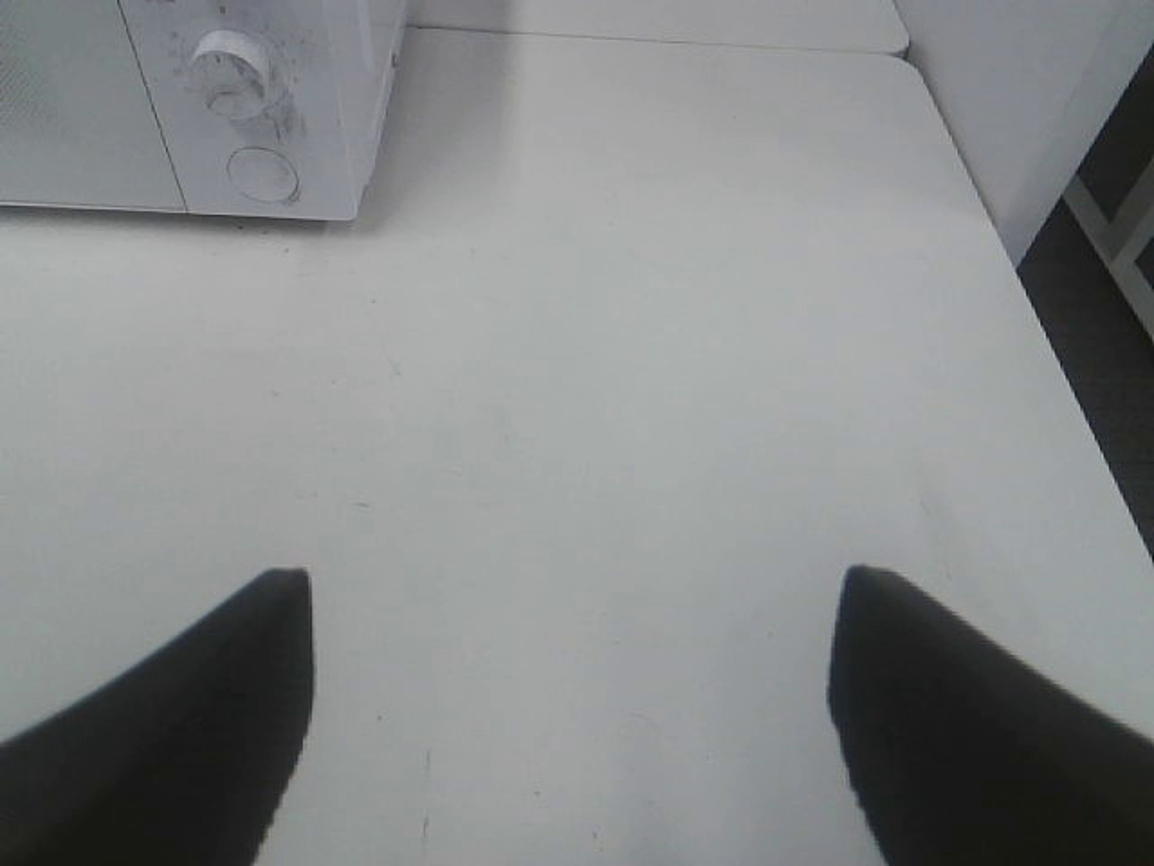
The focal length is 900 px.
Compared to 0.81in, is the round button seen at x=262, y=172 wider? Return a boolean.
true
